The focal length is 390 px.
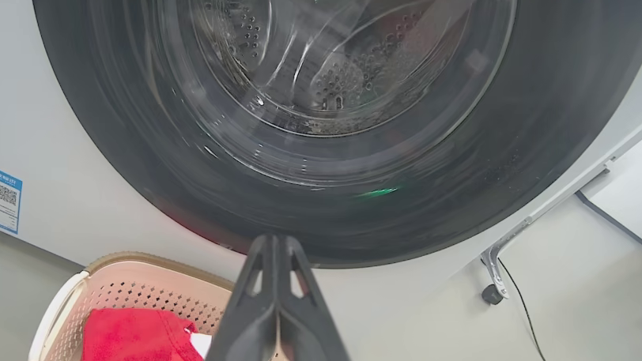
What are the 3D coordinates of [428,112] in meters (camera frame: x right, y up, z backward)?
(0.102, 0.063, -0.388)

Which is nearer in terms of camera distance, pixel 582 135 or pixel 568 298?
pixel 582 135

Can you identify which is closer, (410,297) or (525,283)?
(410,297)

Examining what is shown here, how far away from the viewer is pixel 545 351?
113.1cm

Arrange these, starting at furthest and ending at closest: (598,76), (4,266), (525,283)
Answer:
(525,283)
(4,266)
(598,76)

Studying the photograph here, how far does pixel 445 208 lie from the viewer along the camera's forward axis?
1.241 ft

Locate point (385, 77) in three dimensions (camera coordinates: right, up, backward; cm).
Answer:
(6.2, 9.9, -39.4)

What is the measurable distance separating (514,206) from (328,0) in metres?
0.249

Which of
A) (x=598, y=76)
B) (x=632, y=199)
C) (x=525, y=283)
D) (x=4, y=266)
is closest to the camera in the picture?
(x=598, y=76)

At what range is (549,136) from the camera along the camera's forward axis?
0.333 meters

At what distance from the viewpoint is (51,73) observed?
33.6 centimetres

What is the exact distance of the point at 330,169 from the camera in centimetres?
41.1

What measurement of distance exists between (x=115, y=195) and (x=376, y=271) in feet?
1.051

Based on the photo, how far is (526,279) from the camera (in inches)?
56.18

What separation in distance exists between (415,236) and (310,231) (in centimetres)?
10.3

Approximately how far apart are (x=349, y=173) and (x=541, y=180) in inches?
6.58

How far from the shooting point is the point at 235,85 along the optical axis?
399mm

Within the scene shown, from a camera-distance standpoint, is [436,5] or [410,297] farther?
[410,297]

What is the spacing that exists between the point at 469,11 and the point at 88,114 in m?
0.336

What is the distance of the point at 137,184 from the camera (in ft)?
1.188

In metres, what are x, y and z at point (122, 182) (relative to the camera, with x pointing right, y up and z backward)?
(-0.216, -0.003, -0.400)

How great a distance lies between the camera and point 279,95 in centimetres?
40.8

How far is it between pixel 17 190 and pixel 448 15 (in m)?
0.489
